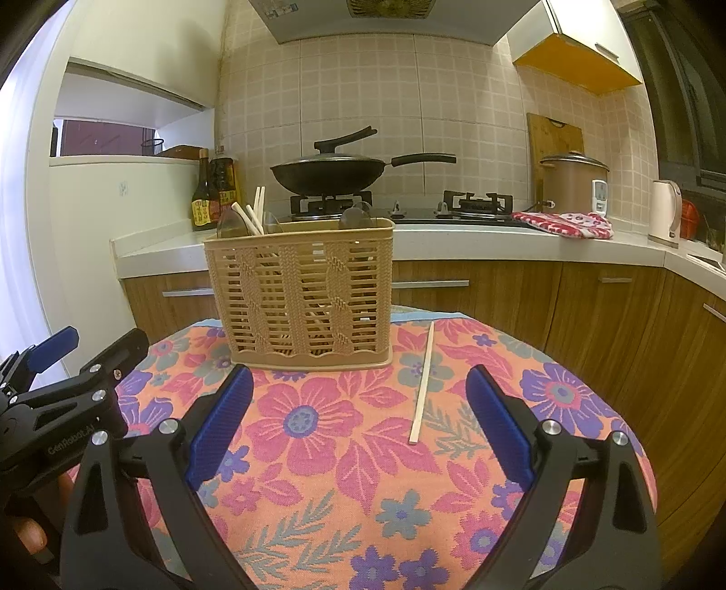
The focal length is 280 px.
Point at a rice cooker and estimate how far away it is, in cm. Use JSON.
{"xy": [574, 182], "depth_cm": 64.5}
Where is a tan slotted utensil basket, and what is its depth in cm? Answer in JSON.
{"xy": [302, 293], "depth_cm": 25.3}
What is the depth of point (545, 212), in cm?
77.7
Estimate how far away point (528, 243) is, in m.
0.437
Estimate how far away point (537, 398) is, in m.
0.218
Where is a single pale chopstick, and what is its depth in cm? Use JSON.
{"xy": [422, 384], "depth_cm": 25.4}
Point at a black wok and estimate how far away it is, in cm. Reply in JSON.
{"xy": [334, 170], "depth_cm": 60.5}
